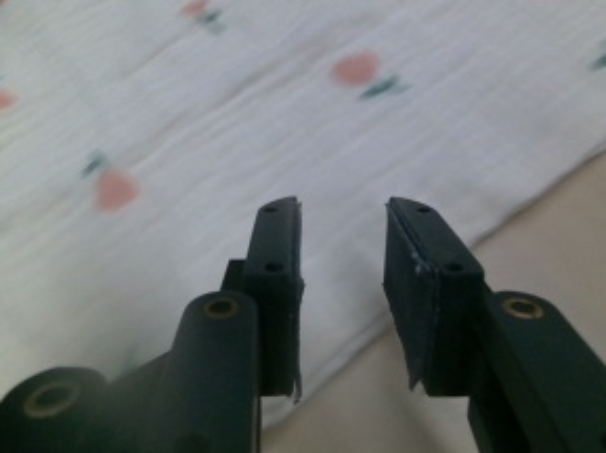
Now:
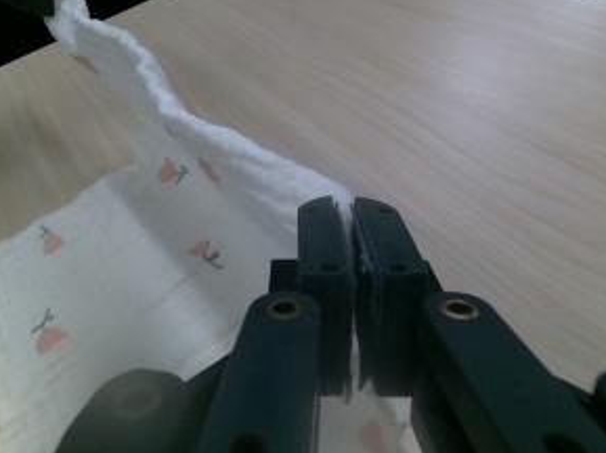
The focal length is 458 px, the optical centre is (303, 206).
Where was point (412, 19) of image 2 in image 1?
out of view
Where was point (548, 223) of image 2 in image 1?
out of view
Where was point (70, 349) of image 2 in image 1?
[164, 79]
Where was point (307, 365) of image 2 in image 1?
on the gripper
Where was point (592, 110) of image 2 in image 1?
out of view
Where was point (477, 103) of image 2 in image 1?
out of view
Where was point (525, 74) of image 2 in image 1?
out of view
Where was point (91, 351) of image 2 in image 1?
[194, 82]
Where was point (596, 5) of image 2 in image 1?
out of view
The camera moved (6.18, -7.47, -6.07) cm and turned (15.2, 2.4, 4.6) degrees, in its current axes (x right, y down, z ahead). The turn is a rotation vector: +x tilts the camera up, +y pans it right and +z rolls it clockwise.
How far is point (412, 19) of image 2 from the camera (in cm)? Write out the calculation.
In image 1: out of view, so can't triangulate
Estimated depth ~ 42.1 cm
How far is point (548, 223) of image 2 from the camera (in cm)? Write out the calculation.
In image 1: out of view, so can't triangulate
Estimated depth ~ 25.0 cm
